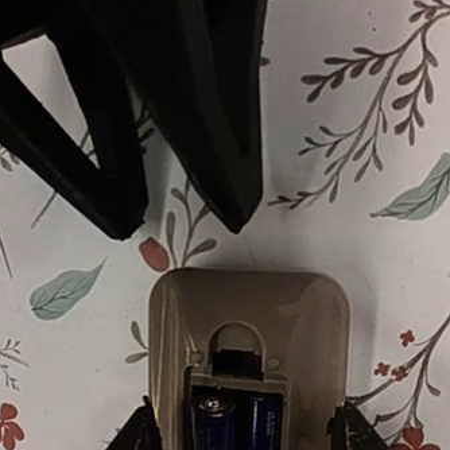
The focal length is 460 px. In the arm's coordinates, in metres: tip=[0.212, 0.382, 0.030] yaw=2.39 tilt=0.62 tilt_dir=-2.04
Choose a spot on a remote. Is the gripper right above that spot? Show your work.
Remote: pixel (249, 326)
Where the gripper would land: (245, 421)
Gap right in the image ~ 0.001 m
Gap up in the image ~ 0.023 m
Image right, in the arm's axes = (cos(yaw), sin(yaw)) = (cos(2.39), sin(2.39)) = (-0.731, 0.683)
Image up, in the arm's axes = (-sin(yaw), cos(yaw)) = (-0.683, -0.731)
Move = gap right * image right + gap up * image up = 0.001 * (-0.731, 0.683) + 0.023 * (-0.683, -0.731) = (-0.016, -0.016) m
Goal = tip + move = (0.212, 0.382) + (-0.016, -0.016) = (0.196, 0.366) m
Length of the move = sqrt((-0.016)**2 + (-0.016)**2) = 0.023 m
Lined up (within 0.02 m)? 0.023 >= 0.02, so no
